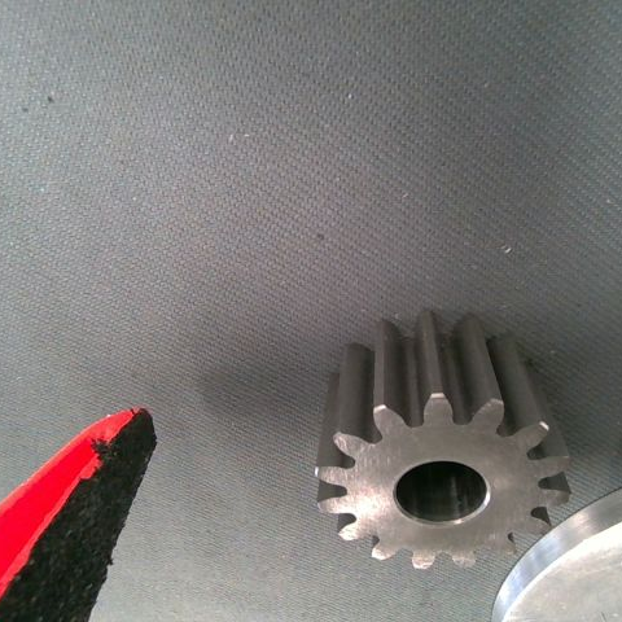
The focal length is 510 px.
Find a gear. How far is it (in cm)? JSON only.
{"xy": [447, 476], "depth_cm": 9.1}
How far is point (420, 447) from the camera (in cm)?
7.7
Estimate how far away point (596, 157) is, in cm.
7.7
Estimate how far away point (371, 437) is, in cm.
7.8
